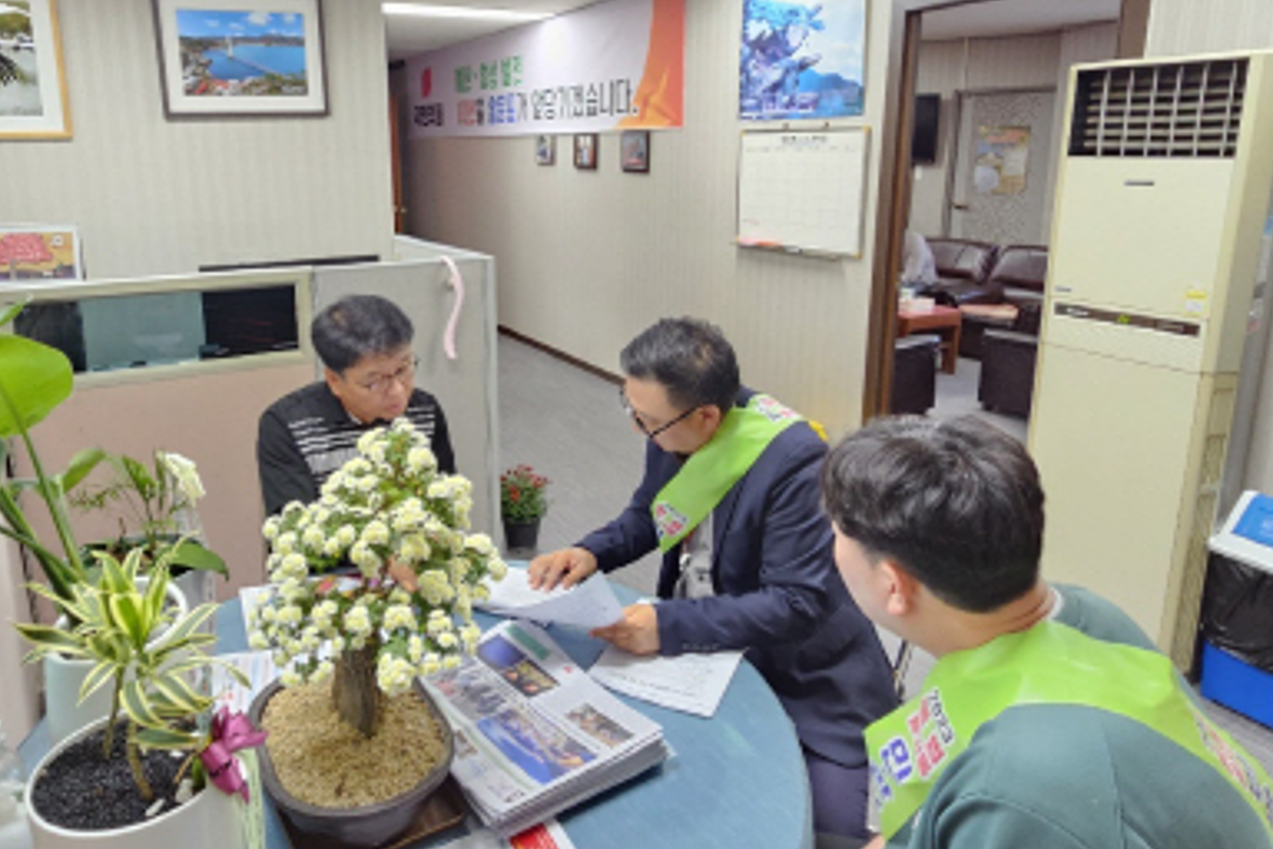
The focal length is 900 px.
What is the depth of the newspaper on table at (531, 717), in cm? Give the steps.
Edges: (473, 812), (655, 721)
Physical size ≈ 27.0 cm
Size in the image = √((655 - 473)² + (812 - 721)²) = 203 px
Distance from the camera = focal length · physical size / size in the image = 900 · 27.0 / 203 = 119.7 cm
